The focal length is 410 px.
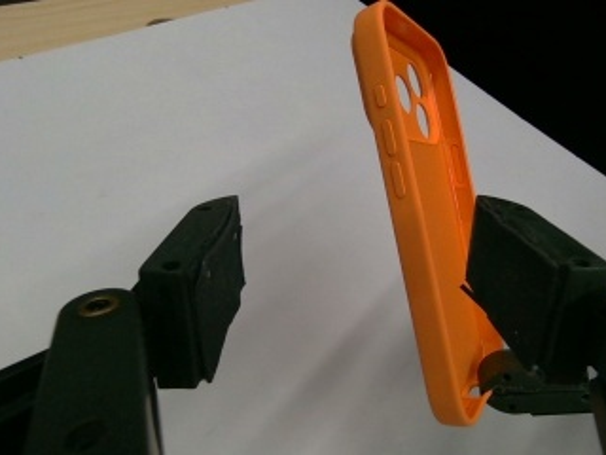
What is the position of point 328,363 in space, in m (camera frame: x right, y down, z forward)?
(0.016, 0.080, 0.244)

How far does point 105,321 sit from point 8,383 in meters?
0.016

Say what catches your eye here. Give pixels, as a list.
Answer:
- orange phone case [423, 207]

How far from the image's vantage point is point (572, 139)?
627 millimetres

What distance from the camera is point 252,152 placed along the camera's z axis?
0.327 metres

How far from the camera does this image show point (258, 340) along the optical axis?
0.241 m

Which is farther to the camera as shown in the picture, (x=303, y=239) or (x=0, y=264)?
(x=303, y=239)

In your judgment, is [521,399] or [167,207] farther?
[167,207]

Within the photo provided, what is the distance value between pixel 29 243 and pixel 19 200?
0.108 ft

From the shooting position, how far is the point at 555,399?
160 millimetres

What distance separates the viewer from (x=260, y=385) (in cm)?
22.7

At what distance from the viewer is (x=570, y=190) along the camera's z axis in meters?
0.410

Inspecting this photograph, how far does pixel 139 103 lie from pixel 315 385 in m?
0.247

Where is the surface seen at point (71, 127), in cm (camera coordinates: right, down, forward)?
(-16.1, -6.9, 29.7)

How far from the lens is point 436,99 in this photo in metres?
0.200

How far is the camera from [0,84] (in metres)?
0.304

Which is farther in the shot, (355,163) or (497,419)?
(355,163)

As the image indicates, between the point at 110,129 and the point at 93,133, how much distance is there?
12 millimetres
